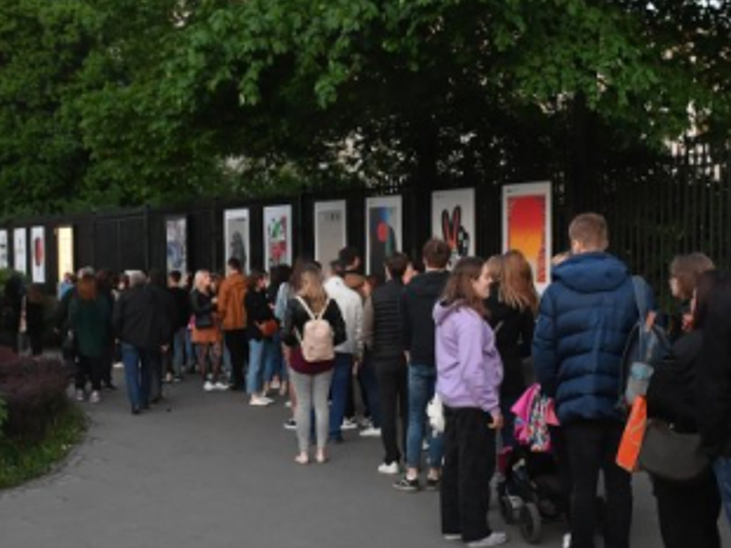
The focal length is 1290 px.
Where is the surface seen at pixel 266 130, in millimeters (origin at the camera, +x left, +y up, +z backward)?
(1357, 1983, -18290)

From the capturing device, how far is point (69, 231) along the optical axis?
2877 cm

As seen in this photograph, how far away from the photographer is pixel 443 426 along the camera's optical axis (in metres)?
8.42

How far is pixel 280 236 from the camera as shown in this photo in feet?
68.7

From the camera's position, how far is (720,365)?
4.95 meters

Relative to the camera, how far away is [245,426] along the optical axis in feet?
46.6

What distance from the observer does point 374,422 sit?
13.9 m

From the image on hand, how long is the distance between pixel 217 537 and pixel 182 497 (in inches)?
63.0

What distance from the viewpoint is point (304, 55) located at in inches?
578

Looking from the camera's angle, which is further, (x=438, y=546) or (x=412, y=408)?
(x=412, y=408)

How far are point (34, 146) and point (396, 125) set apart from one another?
23770mm

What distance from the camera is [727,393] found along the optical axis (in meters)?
4.94

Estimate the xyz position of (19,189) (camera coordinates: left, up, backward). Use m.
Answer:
(10.54, 2.55, -40.69)

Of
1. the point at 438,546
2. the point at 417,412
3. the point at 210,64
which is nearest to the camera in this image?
the point at 438,546

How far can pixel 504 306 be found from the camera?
8.47 metres

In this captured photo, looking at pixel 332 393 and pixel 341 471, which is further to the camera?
pixel 332 393

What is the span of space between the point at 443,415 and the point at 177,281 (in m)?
12.1

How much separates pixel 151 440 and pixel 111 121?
19.6 m

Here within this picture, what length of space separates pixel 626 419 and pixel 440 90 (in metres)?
11.1

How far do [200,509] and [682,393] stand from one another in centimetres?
496

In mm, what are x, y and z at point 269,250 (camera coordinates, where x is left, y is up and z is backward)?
(1549, 370, -21220)

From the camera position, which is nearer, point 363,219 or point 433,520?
point 433,520

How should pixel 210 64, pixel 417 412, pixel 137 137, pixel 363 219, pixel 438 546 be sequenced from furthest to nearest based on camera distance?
pixel 137 137 → pixel 363 219 → pixel 210 64 → pixel 417 412 → pixel 438 546
